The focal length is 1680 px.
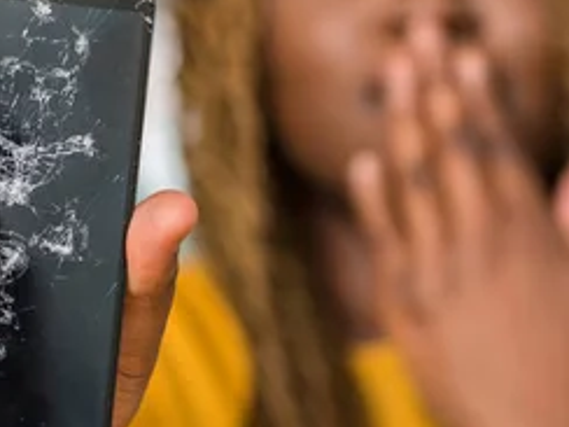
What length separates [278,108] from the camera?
1.83 ft

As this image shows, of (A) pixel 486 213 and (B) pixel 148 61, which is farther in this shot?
(A) pixel 486 213

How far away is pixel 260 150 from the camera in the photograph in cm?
54

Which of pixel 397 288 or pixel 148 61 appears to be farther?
pixel 397 288

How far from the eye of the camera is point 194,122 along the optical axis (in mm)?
548

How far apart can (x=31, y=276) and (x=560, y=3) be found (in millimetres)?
304

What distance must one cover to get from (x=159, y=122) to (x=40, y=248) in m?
0.18

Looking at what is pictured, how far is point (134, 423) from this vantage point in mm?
335

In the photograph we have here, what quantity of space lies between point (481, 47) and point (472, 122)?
0.08 feet

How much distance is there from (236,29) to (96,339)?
273 mm

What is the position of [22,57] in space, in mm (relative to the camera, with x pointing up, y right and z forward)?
(28, -47, 303)

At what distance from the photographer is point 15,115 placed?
299 mm

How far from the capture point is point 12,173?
30cm

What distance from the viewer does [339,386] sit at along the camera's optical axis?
0.54 m

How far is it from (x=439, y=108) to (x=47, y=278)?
9.8 inches

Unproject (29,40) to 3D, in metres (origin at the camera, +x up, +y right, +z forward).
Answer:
(0.03, -0.05, 0.30)

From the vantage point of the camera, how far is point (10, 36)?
0.30 metres

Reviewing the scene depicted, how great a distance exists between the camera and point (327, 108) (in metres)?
0.55

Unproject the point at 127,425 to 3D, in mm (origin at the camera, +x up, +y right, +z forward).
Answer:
(-40, -30, 317)

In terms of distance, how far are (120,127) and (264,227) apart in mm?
245
